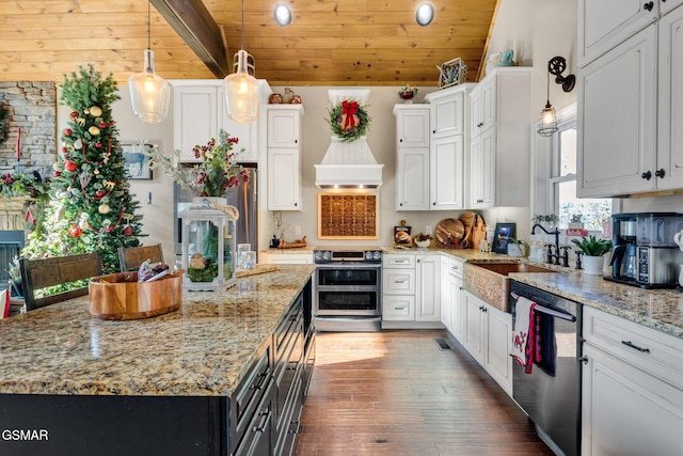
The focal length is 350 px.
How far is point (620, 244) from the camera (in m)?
1.842
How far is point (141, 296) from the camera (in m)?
1.133
